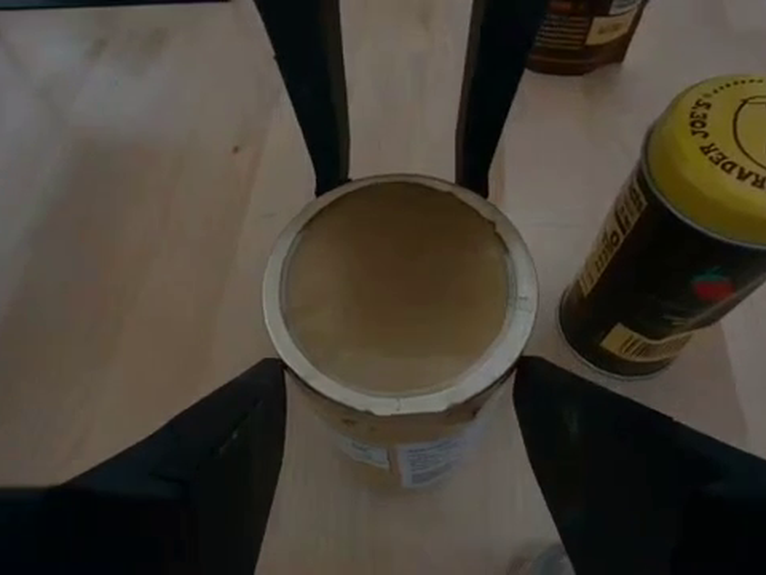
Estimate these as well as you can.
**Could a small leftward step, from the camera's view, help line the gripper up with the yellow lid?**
no

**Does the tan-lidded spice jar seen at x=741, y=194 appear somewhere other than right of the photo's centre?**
no

